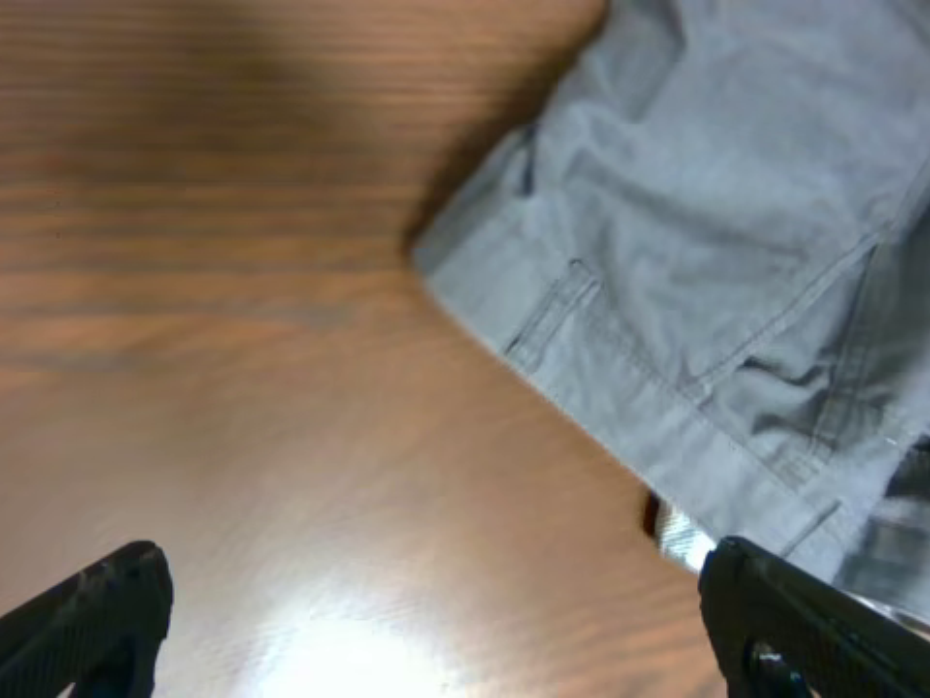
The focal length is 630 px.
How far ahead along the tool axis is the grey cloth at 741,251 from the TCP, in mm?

210

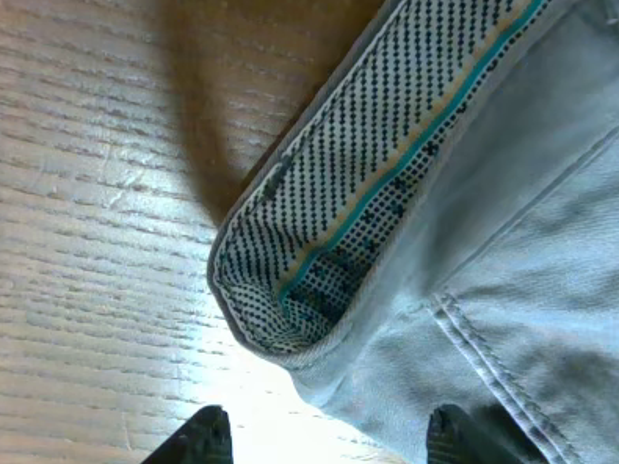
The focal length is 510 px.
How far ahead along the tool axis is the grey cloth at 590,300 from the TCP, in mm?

42

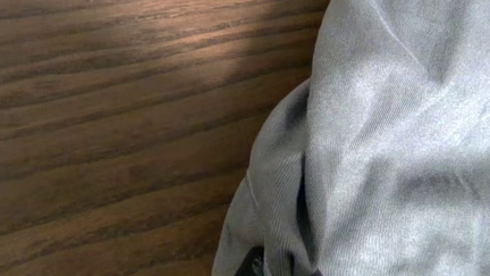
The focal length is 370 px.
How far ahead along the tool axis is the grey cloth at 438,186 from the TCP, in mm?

49

